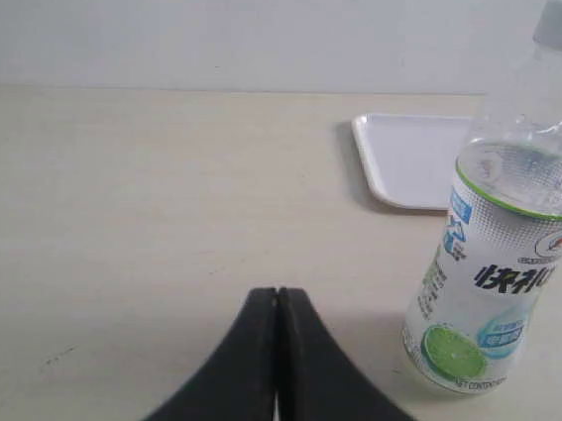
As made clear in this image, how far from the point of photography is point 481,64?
2.187ft

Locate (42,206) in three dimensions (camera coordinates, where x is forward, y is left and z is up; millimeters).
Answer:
(434, 212, 4)

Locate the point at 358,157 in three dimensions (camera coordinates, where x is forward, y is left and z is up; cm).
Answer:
(53.4, -8.5, 5.8)

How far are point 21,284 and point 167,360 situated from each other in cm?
13.1

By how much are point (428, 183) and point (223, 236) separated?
0.727 ft

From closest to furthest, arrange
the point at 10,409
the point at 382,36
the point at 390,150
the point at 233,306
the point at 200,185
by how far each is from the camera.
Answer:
the point at 10,409
the point at 233,306
the point at 200,185
the point at 390,150
the point at 382,36

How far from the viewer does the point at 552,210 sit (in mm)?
221

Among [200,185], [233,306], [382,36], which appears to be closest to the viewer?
[233,306]

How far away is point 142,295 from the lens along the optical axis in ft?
1.171

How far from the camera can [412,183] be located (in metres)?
0.497

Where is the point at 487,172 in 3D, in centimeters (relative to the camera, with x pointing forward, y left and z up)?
(23.2, -9.7, 1.8)

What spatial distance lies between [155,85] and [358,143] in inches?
11.35

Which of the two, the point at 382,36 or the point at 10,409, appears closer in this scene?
the point at 10,409

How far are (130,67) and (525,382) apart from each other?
0.554 meters

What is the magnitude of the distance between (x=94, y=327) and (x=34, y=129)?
30.9cm

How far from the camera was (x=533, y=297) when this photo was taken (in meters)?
0.262

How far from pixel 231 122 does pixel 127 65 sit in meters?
0.166

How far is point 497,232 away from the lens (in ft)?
0.767

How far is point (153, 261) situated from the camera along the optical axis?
386mm

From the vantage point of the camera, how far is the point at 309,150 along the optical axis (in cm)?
54.4

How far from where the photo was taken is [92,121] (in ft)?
1.865

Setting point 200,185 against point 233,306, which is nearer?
point 233,306

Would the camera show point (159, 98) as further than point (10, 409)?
Yes
